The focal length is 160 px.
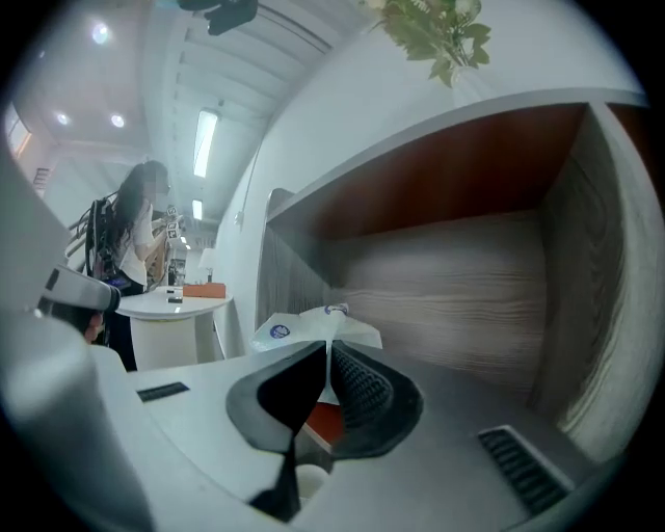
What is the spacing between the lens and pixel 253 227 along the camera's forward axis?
830mm

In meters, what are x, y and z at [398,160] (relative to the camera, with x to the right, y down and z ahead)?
(0.040, -0.064, 0.082)

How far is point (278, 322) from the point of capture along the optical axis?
0.518 ft

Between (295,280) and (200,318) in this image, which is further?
(200,318)

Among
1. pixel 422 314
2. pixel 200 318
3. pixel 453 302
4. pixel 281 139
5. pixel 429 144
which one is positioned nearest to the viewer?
pixel 429 144

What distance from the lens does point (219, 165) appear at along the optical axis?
82.63 inches

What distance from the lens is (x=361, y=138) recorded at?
0.941 feet

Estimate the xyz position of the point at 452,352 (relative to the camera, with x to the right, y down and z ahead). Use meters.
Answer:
(0.135, 0.100, 0.137)

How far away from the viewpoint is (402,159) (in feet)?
0.27

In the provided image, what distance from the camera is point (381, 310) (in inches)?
8.23

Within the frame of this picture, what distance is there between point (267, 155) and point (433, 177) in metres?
1.21

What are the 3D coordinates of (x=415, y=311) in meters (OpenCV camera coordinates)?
(0.102, 0.058, 0.177)

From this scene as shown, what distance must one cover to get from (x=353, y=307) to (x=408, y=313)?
0.09m

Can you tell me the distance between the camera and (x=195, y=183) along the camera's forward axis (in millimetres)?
2381

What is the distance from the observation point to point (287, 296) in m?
0.23

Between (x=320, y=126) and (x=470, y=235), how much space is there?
0.56 metres

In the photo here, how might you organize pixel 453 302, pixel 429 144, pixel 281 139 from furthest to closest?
pixel 281 139
pixel 453 302
pixel 429 144

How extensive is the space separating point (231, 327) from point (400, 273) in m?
1.31

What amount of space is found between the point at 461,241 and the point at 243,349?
1015mm

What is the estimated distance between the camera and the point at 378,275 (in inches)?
8.64

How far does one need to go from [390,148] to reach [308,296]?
22.6 centimetres

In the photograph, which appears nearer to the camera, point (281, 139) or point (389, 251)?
point (389, 251)

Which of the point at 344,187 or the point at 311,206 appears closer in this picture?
the point at 344,187
